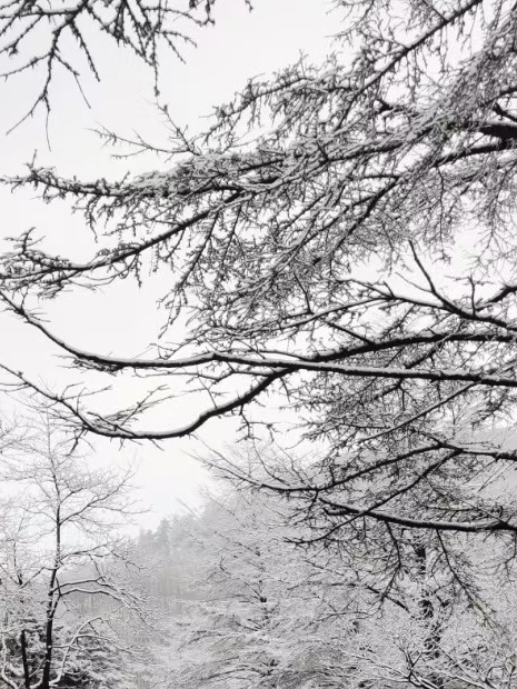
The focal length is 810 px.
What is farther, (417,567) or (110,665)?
(110,665)

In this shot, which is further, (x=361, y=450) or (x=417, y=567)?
(x=417, y=567)

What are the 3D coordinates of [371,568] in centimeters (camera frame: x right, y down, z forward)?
(100, 200, 716)

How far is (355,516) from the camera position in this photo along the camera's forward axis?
5.68 m

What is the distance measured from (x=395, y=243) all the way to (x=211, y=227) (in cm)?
113

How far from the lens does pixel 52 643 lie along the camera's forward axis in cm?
1983

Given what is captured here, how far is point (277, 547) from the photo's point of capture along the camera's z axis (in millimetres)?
22581

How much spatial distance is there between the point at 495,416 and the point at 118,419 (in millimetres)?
2940

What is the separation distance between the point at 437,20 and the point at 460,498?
11.0 ft

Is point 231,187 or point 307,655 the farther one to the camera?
point 307,655

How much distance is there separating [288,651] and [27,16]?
78.3ft

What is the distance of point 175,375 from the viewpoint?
4.87 meters

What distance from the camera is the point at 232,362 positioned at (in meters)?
4.88

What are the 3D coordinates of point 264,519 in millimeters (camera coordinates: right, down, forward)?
(162, 5039, 22869)

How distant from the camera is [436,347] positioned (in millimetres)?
5477

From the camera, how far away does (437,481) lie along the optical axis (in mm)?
6538

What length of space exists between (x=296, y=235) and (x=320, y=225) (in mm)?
196

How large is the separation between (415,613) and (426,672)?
240 centimetres

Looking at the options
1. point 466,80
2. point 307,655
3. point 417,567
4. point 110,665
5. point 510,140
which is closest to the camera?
point 466,80

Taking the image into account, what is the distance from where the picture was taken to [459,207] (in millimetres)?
5850

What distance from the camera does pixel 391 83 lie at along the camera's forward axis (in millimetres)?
5050

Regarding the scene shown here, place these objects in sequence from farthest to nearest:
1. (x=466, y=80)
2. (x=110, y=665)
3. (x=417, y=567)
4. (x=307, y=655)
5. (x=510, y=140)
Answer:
(x=110, y=665) > (x=307, y=655) > (x=417, y=567) > (x=510, y=140) > (x=466, y=80)

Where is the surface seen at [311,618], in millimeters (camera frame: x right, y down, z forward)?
(1463, 7374, 21203)
